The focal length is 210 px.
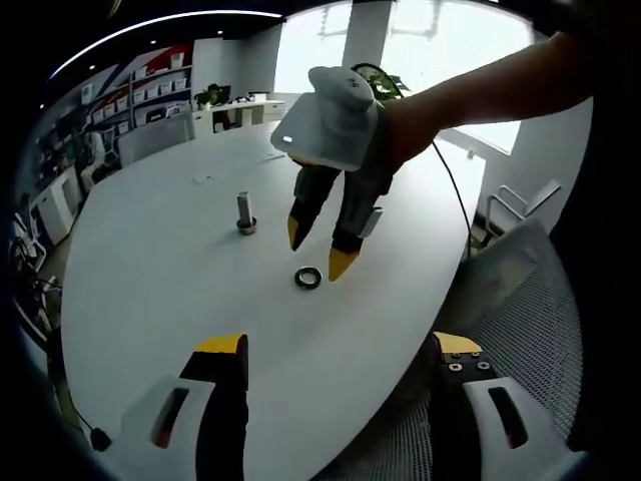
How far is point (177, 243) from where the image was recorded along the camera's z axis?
0.289 metres

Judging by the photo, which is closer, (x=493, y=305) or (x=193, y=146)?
(x=493, y=305)

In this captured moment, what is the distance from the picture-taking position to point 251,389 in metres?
0.160

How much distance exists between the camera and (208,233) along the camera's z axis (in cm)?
31.5

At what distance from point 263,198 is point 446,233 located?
384mm

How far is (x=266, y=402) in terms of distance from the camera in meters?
0.153

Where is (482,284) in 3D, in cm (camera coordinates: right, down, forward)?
(22.8, 5.9, 26.2)

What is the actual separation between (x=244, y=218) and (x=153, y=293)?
0.606 ft

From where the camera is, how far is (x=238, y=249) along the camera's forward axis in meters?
0.298

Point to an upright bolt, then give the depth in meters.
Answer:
[245,214], 0.308 meters

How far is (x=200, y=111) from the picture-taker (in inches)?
77.34

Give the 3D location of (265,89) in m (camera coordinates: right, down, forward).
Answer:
(-1.429, -3.335, 3.478)

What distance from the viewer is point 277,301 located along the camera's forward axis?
0.243m

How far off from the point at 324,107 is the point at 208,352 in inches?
5.90

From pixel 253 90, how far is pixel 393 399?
542.1 centimetres

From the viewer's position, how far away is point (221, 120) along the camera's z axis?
2.933 meters

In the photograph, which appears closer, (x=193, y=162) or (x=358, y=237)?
(x=358, y=237)

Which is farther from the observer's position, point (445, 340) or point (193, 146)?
point (193, 146)
